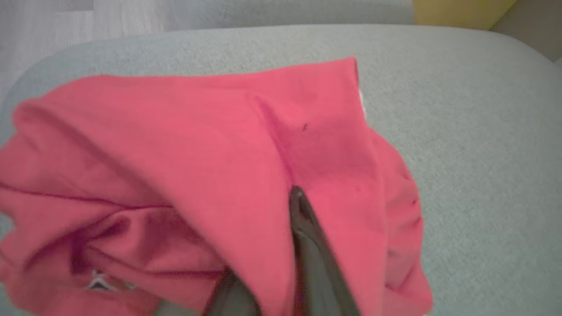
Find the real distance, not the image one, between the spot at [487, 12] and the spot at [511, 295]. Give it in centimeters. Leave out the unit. 78.9
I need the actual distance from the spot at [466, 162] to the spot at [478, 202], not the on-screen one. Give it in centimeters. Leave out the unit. 4.5
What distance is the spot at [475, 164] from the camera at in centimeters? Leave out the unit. 22.6
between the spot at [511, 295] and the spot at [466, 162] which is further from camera spot at [466, 162]
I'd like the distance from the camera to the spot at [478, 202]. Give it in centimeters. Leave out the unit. 20.4
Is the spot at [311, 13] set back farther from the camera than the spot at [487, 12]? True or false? false
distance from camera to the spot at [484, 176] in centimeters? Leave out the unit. 22.1
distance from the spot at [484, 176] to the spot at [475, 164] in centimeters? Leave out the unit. 1.4
